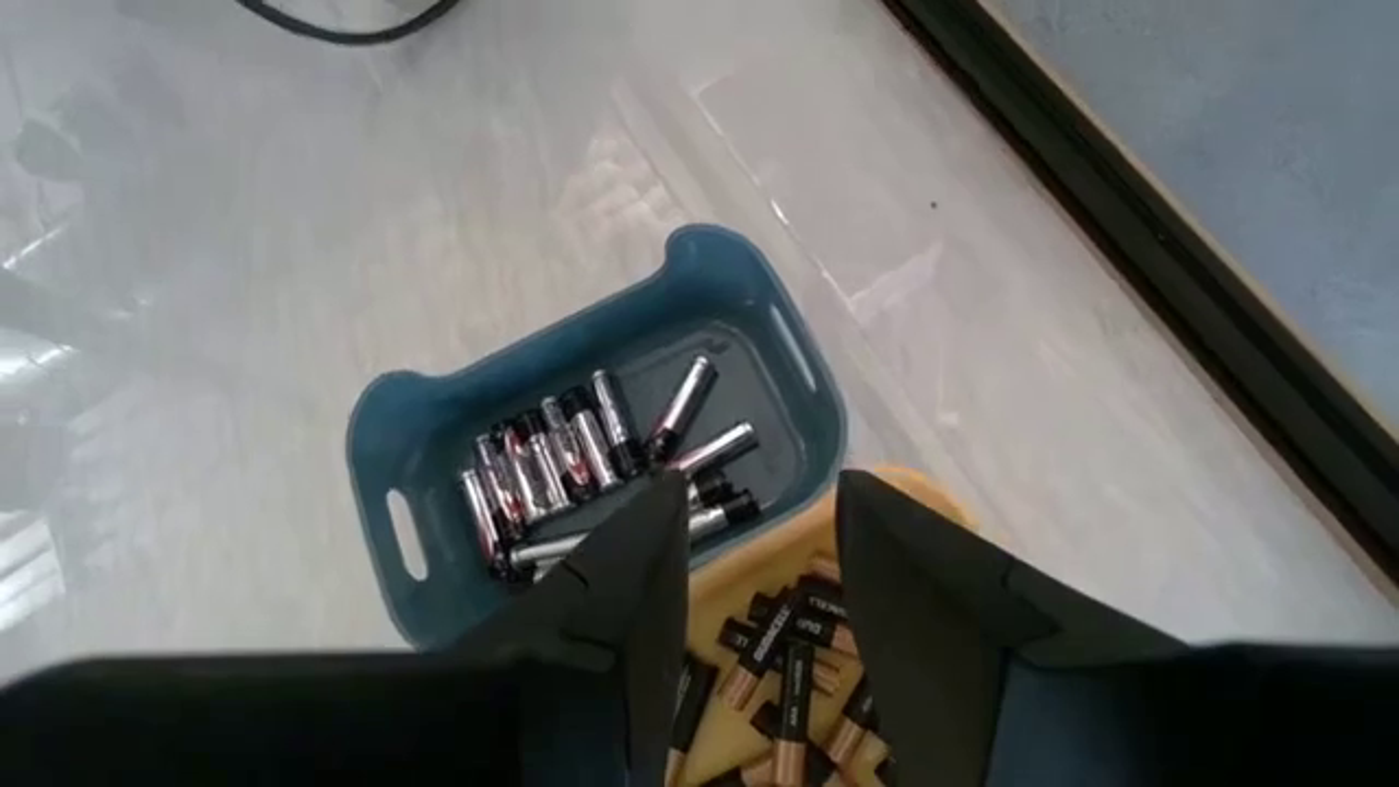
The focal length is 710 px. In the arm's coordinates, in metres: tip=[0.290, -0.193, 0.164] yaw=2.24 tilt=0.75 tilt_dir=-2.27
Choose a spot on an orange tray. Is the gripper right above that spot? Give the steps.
Orange tray: at (792, 656)
Spot straight below the gripper: (804, 598)
Offset right in the image ≈ -0.005 m
Offset up in the image ≈ -0.019 m
Image right, in the arm's axes = (cos(yaw), sin(yaw)) = (cos(2.24), sin(2.24)) = (-0.620, 0.784)
Image up, in the arm's axes = (-sin(yaw), cos(yaw)) = (-0.784, -0.620)
Move = offset right · image right + offset up · image up = -0.005 · (-0.620, 0.784) + (-0.019) · (-0.784, -0.620) = (0.018, 0.008) m
Goal = tip + move = (0.290, -0.193) + (0.018, 0.008) = (0.308, -0.185) m
Distance to move = √(0.018² + 0.008²) = 0.01970 m
Lined up (within 0.02 m)? 0.01970 < 0.02, so yes
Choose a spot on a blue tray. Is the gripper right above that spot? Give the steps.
Blue tray: at (591, 471)
Spot straight below the gripper: (804, 598)
Offset right in the image ≈ -0.080 m
Offset up in the image ≈ 0.049 m
Image right, in the arm's axes = (cos(yaw), sin(yaw)) = (cos(2.24), sin(2.24)) = (-0.620, 0.784)
Image up, in the arm's axes = (-sin(yaw), cos(yaw)) = (-0.784, -0.620)
Move = offset right · image right + offset up · image up = -0.080 · (-0.620, 0.784) + 0.049 · (-0.784, -0.620) = (0.011, -0.093) m
Goal = tip + move = (0.290, -0.193) + (0.011, -0.093) = (0.301, -0.286) m
Distance to move = √(0.011² + (-0.093)²) = 0.094 m
Lined up (within 0.02 m)? 0.094 ≥ 0.02, so no
